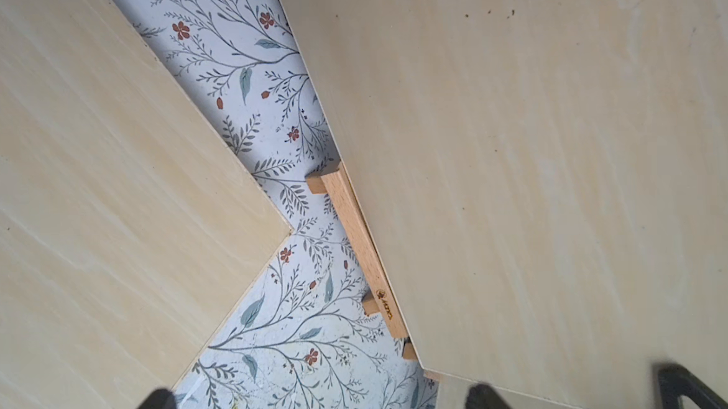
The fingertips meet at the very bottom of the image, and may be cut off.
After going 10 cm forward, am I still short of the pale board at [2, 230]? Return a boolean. true
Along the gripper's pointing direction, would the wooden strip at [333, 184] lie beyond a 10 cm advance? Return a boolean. true
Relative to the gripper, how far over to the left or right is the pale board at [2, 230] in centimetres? left 17.6
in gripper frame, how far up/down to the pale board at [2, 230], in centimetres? down 4.6
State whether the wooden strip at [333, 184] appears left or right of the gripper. right
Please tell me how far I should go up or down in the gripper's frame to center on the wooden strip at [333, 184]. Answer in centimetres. down 9.5
